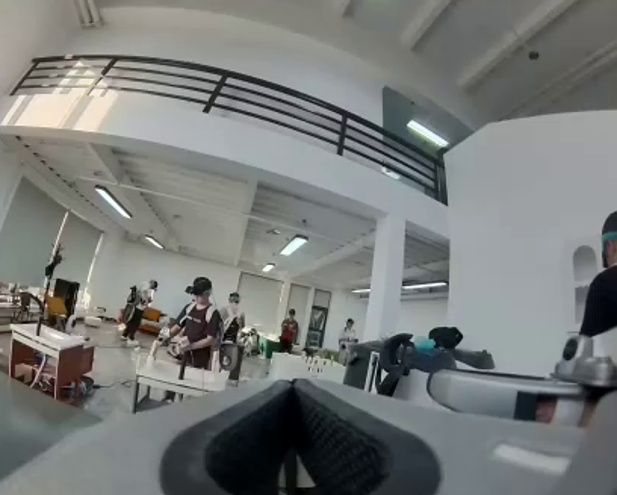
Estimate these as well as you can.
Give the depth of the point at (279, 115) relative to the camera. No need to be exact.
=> 248 cm
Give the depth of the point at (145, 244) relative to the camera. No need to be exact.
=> 498 cm
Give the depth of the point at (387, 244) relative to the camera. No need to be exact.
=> 230 cm
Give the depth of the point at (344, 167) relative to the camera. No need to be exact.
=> 234 cm
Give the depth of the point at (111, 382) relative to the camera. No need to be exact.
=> 216 cm
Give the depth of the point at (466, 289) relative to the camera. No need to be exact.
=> 232 cm
